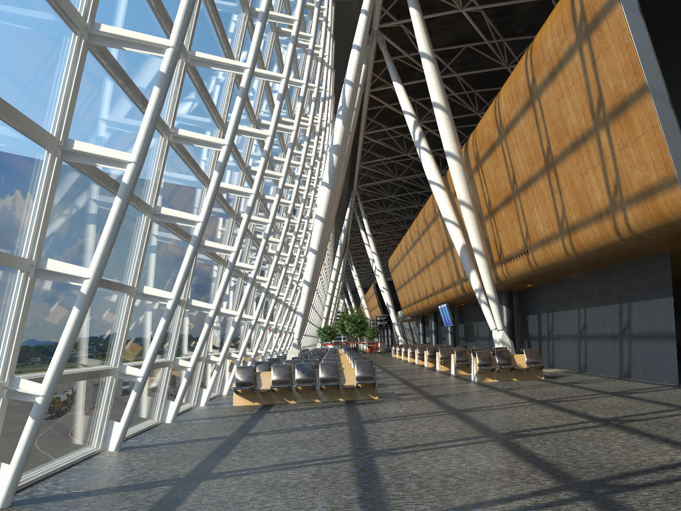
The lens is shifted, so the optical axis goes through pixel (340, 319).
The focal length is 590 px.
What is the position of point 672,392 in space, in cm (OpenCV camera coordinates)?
(662, 147, 1168)

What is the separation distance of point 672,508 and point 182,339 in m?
8.94

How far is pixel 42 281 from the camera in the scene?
5.69 meters

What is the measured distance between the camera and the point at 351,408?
11623mm

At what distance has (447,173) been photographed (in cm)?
2374

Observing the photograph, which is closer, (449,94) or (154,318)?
(154,318)

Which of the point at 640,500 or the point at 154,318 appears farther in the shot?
the point at 154,318

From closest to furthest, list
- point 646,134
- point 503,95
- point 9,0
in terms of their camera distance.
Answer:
point 9,0 < point 646,134 < point 503,95

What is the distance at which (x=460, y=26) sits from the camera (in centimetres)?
3068

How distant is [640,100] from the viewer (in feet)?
32.8

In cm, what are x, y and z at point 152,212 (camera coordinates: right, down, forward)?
(-258, -147, 806)

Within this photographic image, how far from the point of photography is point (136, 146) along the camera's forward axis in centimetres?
535

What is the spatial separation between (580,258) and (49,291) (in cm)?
1239

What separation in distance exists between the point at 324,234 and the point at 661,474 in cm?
1590

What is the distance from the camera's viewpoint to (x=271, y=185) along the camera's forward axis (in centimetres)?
1795

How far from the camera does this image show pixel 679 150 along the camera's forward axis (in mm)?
9700

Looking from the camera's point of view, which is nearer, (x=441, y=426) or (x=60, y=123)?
(x=60, y=123)

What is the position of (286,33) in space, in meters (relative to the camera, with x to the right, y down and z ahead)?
(-1.27, -6.67, 13.69)

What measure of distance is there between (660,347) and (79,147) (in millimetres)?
13288

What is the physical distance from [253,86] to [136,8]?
6.67 meters

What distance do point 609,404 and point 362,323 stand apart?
4321 cm

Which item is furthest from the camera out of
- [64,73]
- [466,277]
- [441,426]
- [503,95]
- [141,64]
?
[466,277]

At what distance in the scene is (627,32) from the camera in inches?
386
